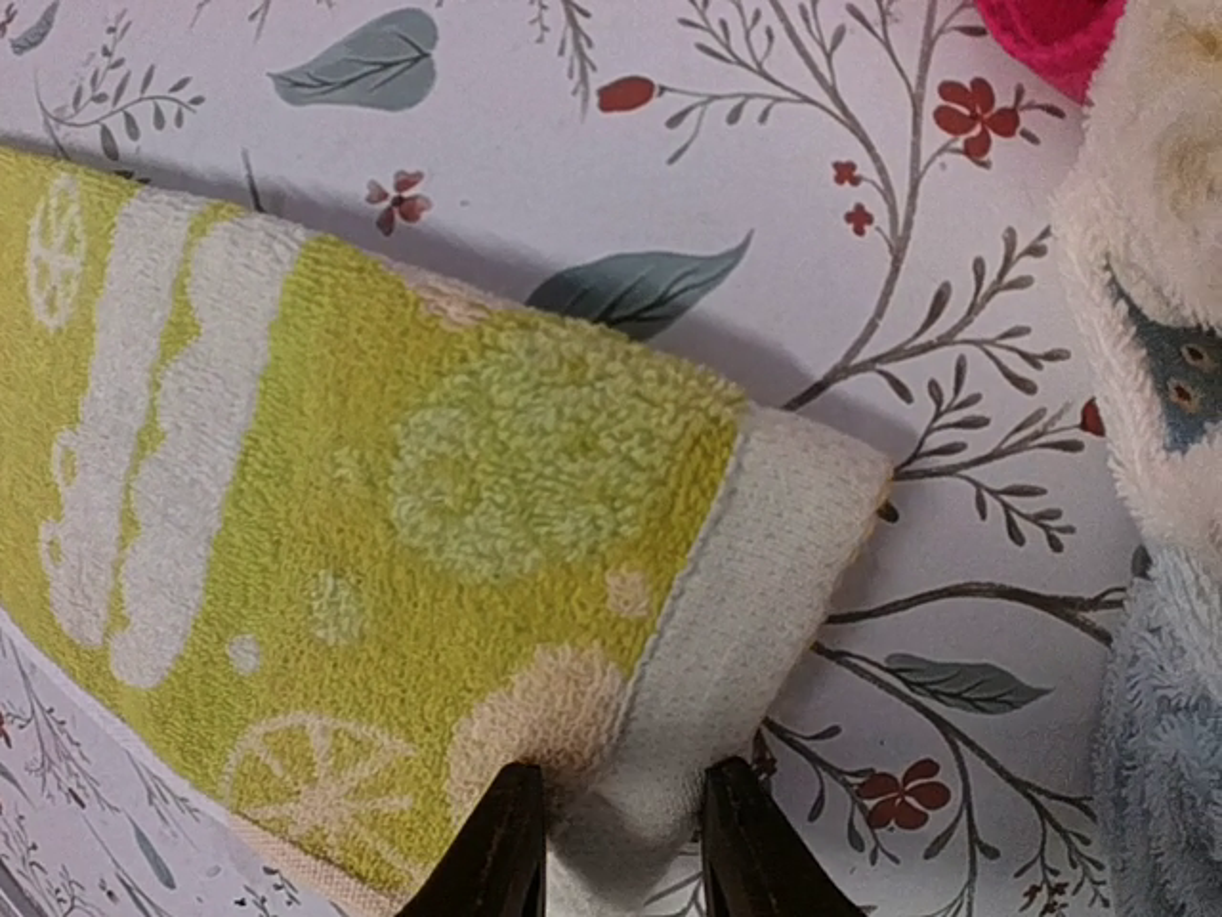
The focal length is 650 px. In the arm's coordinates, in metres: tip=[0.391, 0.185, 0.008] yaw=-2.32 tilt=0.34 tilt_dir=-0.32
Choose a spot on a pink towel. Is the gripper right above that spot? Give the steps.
Pink towel: at (1058, 37)
Spot straight below the gripper: (622, 787)
Error right in the image ≈ 0.066 m
Error up in the image ≈ 0.112 m
Image right, in the arm's axes = (cos(yaw), sin(yaw)) = (cos(-2.32), sin(-2.32)) = (-0.681, -0.732)
Image up, in the arm's axes = (-sin(yaw), cos(yaw)) = (0.732, -0.681)
Move = error right × image right + error up × image up = 0.066 × (-0.681, -0.732) + 0.112 × (0.732, -0.681) = (0.037, -0.125) m
New position = tip + move = (0.391, 0.185) + (0.037, -0.125) = (0.428, 0.060) m
Length of the move = √(0.037² + (-0.125)²) = 0.130 m
Lined up (within 0.02 m)? 0.130 ≥ 0.02, so no
